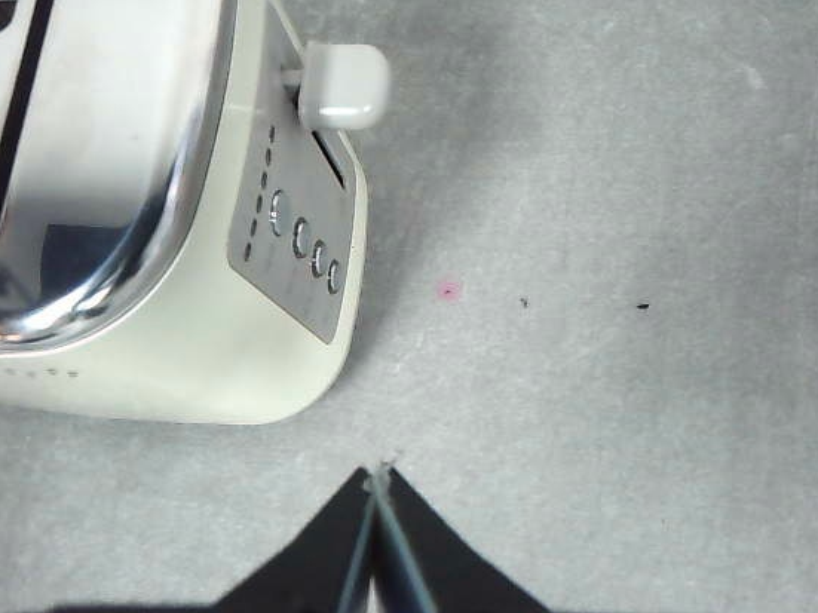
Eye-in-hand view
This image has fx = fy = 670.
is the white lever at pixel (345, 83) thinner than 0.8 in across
No.
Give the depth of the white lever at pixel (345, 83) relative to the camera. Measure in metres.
0.212 m.
